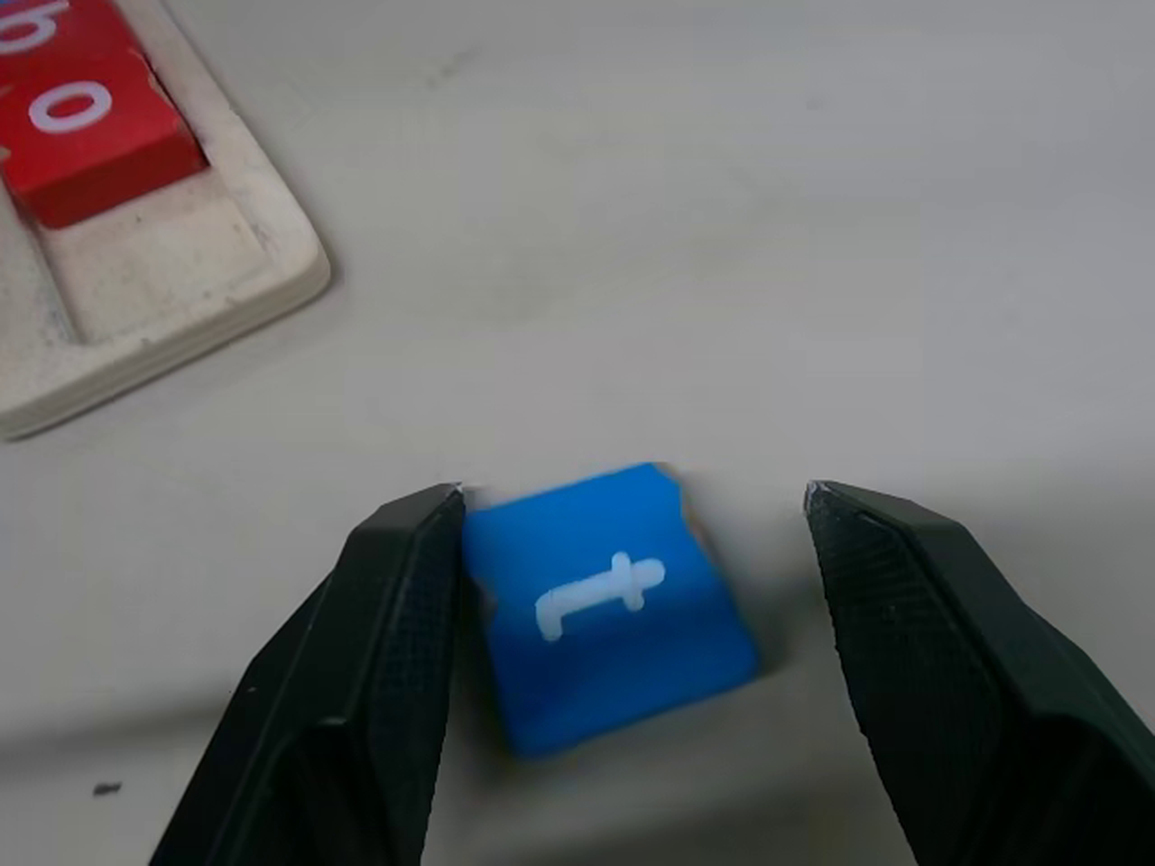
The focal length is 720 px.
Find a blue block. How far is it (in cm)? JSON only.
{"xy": [616, 626], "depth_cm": 8.9}
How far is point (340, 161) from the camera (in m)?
0.137
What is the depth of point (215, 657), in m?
0.093
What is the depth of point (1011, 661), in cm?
6.2
